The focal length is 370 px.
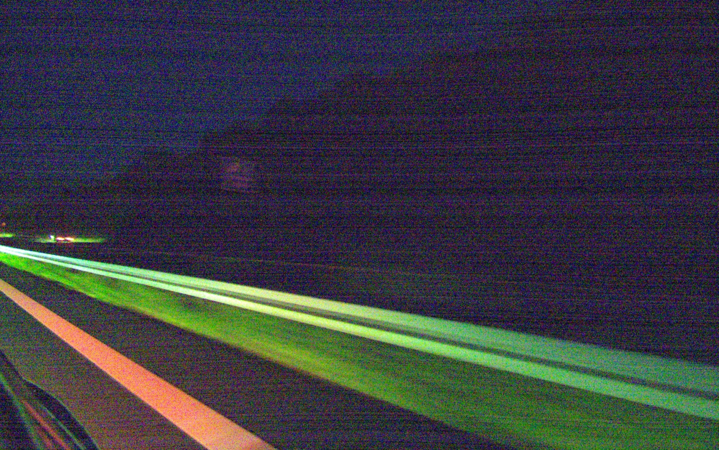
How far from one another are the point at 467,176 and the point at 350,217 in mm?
12107

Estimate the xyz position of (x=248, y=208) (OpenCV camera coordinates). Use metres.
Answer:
(-13.08, -1.87, 46.31)

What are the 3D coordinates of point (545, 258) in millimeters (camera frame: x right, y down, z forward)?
(10352, 1849, 20215)

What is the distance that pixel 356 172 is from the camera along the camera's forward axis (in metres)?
35.2

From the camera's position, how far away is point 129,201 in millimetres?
77894

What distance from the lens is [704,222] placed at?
63.1 feet

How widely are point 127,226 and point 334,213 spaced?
2067 inches

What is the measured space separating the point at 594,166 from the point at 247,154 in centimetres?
3561

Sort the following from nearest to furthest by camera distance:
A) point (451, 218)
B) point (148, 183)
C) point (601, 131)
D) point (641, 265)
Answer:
point (641, 265) < point (601, 131) < point (451, 218) < point (148, 183)

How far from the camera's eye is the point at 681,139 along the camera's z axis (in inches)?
825

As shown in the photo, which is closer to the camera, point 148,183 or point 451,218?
point 451,218

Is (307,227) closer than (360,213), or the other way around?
(360,213)

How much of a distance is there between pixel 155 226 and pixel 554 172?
63.9 m

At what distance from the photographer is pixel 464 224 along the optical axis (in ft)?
92.7

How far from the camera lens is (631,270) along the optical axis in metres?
17.6

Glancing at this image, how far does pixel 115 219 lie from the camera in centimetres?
7641

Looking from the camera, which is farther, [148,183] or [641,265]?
[148,183]

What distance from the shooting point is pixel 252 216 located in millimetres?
46354

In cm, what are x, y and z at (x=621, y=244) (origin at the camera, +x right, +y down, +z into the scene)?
(1552, 118, 2170)

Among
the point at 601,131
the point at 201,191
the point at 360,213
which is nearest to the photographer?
the point at 601,131

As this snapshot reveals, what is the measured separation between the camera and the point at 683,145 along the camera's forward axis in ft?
66.8

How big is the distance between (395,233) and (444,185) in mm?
5962

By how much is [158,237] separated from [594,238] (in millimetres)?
61592
